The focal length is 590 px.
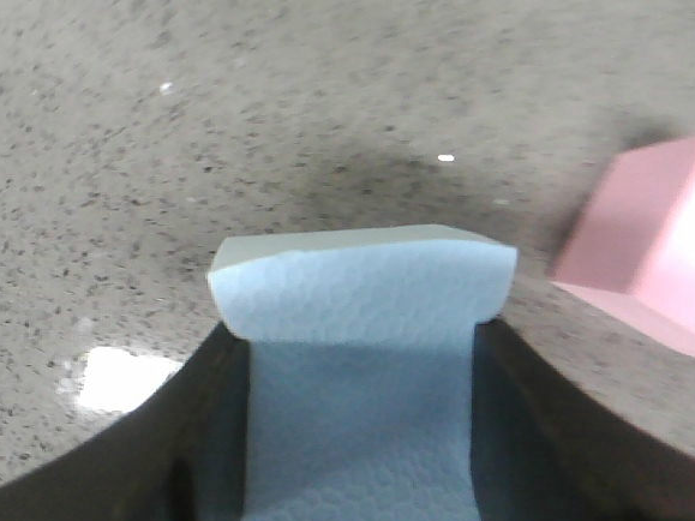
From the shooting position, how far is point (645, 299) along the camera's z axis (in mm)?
181

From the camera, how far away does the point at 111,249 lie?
0.740 feet

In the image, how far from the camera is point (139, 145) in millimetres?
225

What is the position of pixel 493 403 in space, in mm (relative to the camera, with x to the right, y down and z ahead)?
(25, 24, 101)

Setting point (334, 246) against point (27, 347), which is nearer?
point (334, 246)

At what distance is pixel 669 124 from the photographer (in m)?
0.24

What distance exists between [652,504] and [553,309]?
0.611 ft

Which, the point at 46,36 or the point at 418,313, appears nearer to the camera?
the point at 418,313

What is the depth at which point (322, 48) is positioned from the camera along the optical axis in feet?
0.75

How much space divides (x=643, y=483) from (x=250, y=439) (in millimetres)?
68

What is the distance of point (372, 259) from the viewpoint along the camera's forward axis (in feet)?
0.35

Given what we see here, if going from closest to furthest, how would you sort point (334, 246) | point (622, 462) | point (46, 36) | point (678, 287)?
1. point (622, 462)
2. point (334, 246)
3. point (678, 287)
4. point (46, 36)

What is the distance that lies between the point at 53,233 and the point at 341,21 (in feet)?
0.45

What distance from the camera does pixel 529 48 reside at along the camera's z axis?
9.28 inches

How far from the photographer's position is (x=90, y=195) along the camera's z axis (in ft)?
0.74

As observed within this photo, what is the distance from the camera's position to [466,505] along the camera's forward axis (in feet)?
0.38

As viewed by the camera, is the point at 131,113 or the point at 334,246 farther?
the point at 131,113

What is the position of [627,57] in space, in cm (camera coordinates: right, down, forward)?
(11.6, -8.4, 23.9)

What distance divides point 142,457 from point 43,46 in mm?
202

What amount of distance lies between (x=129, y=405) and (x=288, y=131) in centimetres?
12.0

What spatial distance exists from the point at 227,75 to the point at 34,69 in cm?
7.1

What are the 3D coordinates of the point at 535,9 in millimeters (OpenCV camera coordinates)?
(77, -103, 235)

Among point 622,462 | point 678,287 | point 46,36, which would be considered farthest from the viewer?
point 46,36
